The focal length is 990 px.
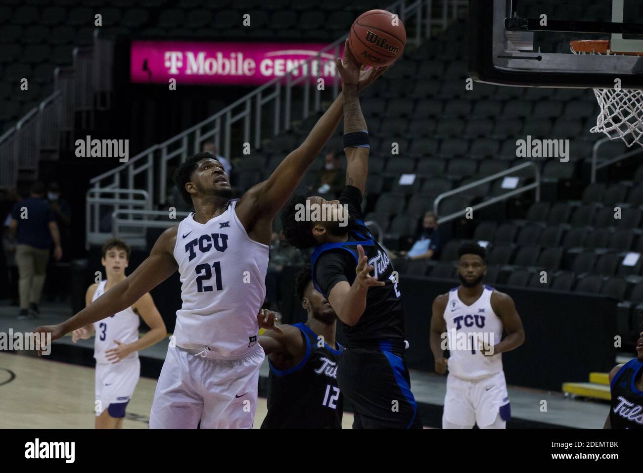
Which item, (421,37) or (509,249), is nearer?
(509,249)

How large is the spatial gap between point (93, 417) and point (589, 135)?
7146mm

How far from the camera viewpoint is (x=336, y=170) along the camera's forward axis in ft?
38.8

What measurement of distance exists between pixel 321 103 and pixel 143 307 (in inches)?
370

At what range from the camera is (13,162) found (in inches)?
565

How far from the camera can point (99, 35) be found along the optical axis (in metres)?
14.7

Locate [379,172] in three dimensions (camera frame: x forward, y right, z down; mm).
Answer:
(12797, 744, -827)

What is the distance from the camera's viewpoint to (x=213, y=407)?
13.2ft

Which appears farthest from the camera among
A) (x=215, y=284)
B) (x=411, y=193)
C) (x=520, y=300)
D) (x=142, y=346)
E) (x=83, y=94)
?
(x=83, y=94)

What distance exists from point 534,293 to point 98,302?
544 centimetres

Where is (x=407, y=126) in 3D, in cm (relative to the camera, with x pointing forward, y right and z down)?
(1360, 118, -150)

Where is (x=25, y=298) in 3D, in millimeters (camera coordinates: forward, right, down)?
(12656, -3782, 793)

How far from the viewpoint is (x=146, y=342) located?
6.34 metres

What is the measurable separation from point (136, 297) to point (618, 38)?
2570mm

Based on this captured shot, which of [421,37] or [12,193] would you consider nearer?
[12,193]

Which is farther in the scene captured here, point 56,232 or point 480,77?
point 56,232

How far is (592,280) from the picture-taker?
9297 mm

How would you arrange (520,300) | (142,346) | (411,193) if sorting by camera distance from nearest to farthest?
(142,346) < (520,300) < (411,193)

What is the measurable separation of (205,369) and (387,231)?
25.4 ft

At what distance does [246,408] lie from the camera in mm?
4012

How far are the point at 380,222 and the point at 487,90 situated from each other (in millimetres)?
3244

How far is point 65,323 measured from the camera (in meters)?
4.18

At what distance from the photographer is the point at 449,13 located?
1667 centimetres
